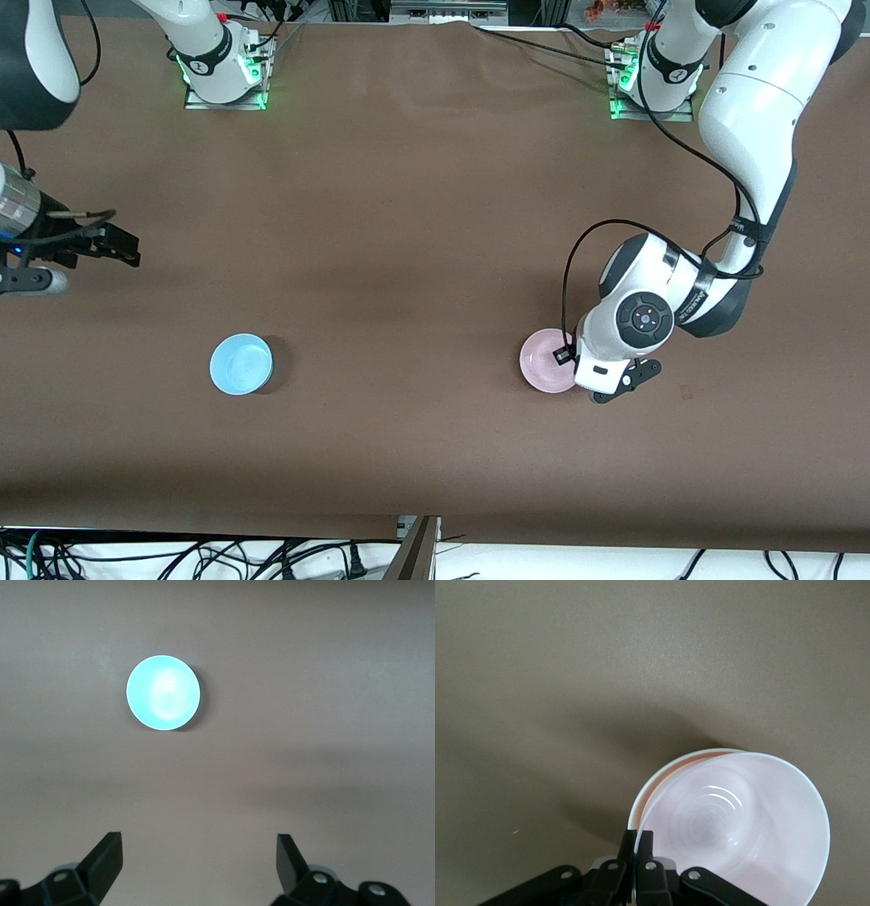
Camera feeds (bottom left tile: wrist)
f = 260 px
**Question:** what is distance of the blue bowl at (163,692) to the camera
**Answer:** The depth is 0.469m.

**Question:** What is the true 3D distance from the blue bowl at (163,692) to the point at (333,675)?
**Answer:** Best guess: 0.300m.

**Question:** I'd like the distance from the camera to the point at (376,636).
**Answer:** Close to 0.445m.

**Question:** Find the depth of the point at (161,599).
**Answer:** Around 0.447m.

**Question:** Distance of the point at (333,675) from the lens?
**Answer:** Close to 0.458m.

**Question:** what depth is the point at (66,858) at
**Answer:** Roughly 0.532m.

